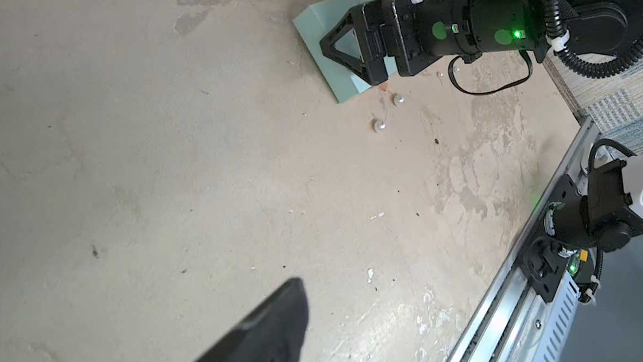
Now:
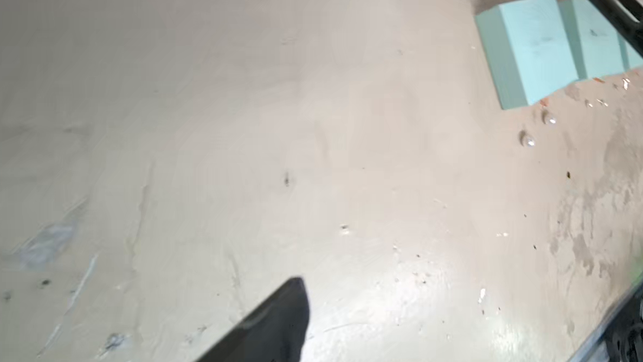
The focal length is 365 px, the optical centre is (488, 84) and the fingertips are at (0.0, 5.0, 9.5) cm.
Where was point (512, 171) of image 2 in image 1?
[371, 157]
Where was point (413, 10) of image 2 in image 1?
[207, 49]
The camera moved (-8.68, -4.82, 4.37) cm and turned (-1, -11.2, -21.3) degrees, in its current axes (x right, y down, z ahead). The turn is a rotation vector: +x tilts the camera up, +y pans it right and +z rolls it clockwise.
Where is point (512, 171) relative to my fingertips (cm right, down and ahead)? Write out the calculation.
Same point in image 1: (371, 157)
Lens distortion: small
With the camera's turn undone = (371, 157) rotated by (1, 11.2, 21.3) degrees = (428, 115)
Parallax in x = 428 − 512 = -84 px
Pixels from centre = 428 − 488 = -60 px
Depth = (focal length × move right − pixels from centre × move ahead) / parallax = (365 × (-8.68) − (-60) × 4.37) / (-84) = (-3168.2 − (-262.2)) / (-84) = -2906 / (-84) = 34.6 cm
Right of the camera ≈ 2.3 cm
Down from the camera ≈ 7.8 cm
From the fingertips = (right, down, depth) − fingertips = (2.3, 7.8, 34.6) − (0.0, 5.0, 9.5) = (2.3, 2.8, 25.1) cm
Would closing now pinch that exact spot? no
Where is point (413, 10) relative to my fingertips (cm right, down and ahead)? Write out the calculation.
Same point in image 1: (207, 49)
Lens distortion: small
With the camera's turn undone = (207, 49) rotated by (1, 11.2, 21.3) degrees = (333, -30)
Parallax in x = 333 − 413 = -80 px
Pixels from centre = 333 − 488 = -155 px
Depth = (focal length × move right − pixels from centre × move ahead) / parallax = (365 × (-8.68) − (-155) × 4.37) / (-80) = (-3168.2 − (-677.35)) / (-80) = -2490.85 / (-80) = 31.1 cm
Right of the camera ≈ -6.4 cm
Down from the camera ≈ -5.9 cm
From the fingertips = (right, down, depth) − fingertips = (-6.4, -5.9, 31.1) − (0.0, 5.0, 9.5) = (-6.4, -10.9, 21.6) cm
Would closing now pinch that exact spot? no
